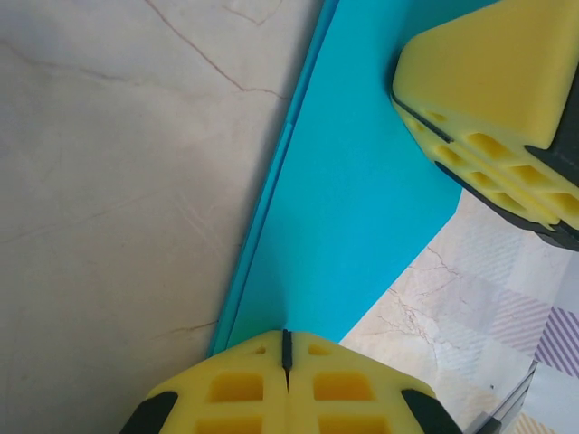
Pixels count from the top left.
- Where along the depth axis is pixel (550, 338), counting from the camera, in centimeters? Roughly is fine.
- 52 cm.
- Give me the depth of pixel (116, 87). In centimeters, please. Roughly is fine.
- 5 cm.
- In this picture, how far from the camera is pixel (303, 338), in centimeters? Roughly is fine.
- 8 cm.
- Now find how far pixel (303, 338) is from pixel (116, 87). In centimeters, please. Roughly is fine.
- 6 cm.
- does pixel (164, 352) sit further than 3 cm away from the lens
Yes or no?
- Yes.
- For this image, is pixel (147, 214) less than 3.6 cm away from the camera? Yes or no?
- No.
